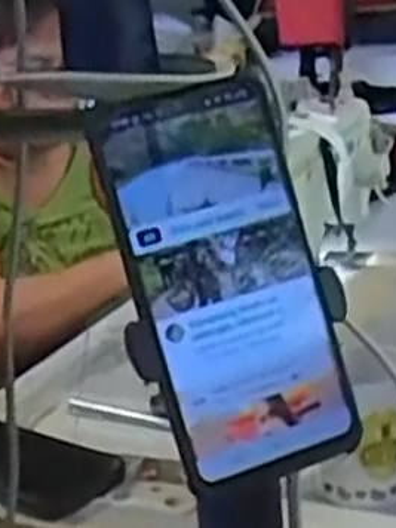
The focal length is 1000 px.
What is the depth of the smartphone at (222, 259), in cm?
42.5
